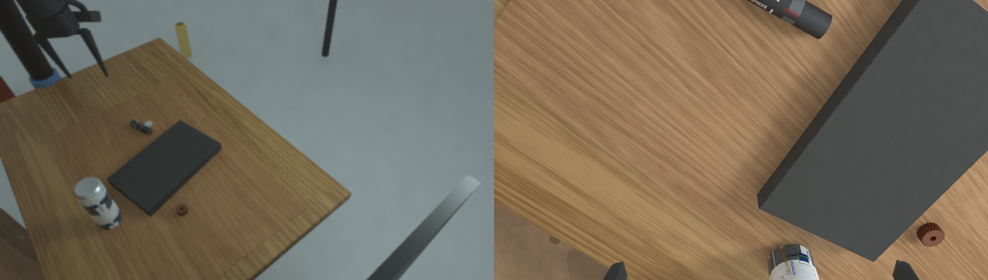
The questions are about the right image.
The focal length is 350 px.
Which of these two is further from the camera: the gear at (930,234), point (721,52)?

Looks like the gear at (930,234).

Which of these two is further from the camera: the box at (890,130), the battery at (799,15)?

Looks like the box.

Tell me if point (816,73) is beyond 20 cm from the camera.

Yes.

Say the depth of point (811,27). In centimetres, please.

Point (811,27) sits about 27.6 cm away.

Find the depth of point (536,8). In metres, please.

Somewhere near 0.280 m.

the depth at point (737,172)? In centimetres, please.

35.8 cm from the camera.

